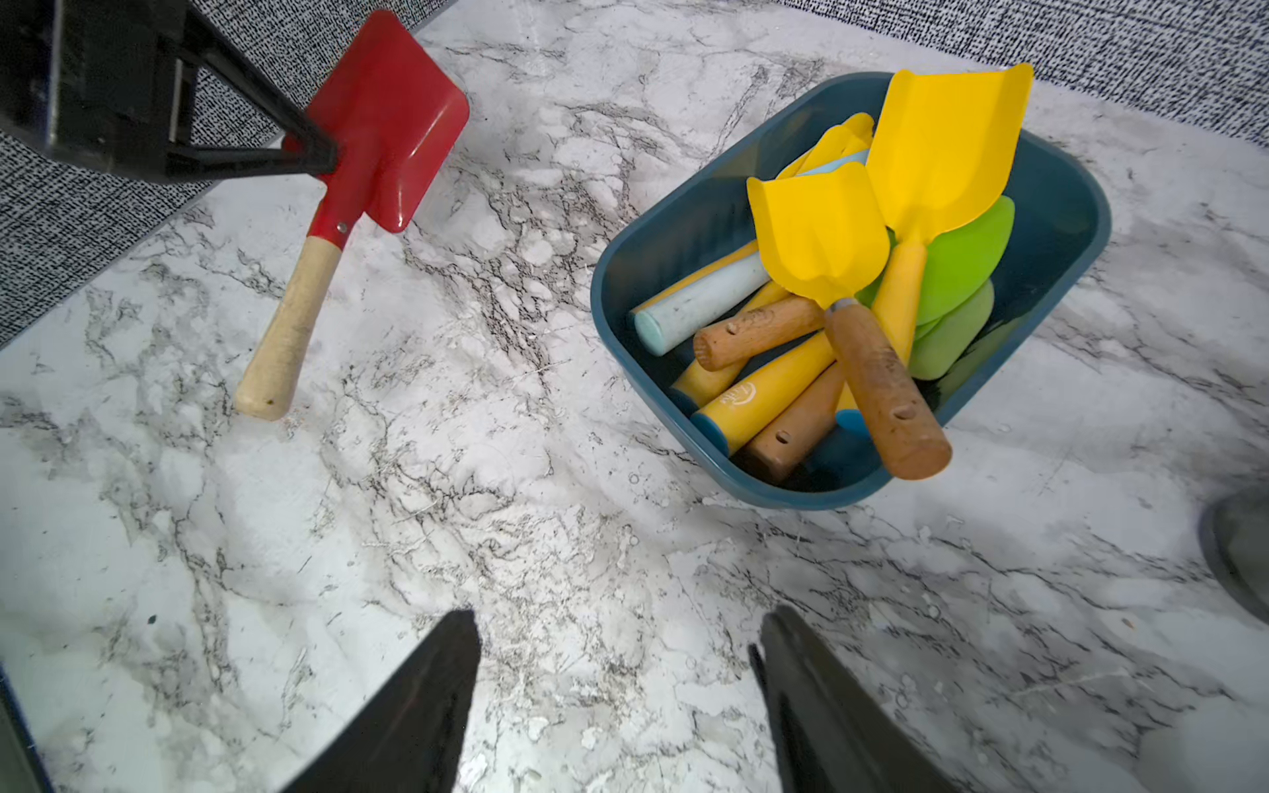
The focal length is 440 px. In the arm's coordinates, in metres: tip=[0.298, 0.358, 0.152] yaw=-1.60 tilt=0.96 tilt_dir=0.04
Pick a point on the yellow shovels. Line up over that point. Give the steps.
Yellow shovels: pixel (817, 226)
Going straight down, the gripper lands at: (644, 640)
Offset right in the image: about 0.104 m
Offset up in the image: about 0.194 m
Image right, in the arm's axes = (cos(yaw), sin(yaw)) = (cos(-1.60), sin(-1.60)) = (-0.029, -1.000)
Image up, in the arm's axes = (-sin(yaw), cos(yaw)) = (1.000, -0.029)
Move = offset right * image right + offset up * image up = 0.104 * (-0.029, -1.000) + 0.194 * (1.000, -0.029) = (0.191, -0.110) m
Goal = tip + move = (0.298, 0.358) + (0.191, -0.110) = (0.489, 0.248) m
Length of the move = sqrt(0.191^2 + (-0.110)^2) = 0.220 m
Lined up already (within 0.02 m)? 0.220 >= 0.02, so no
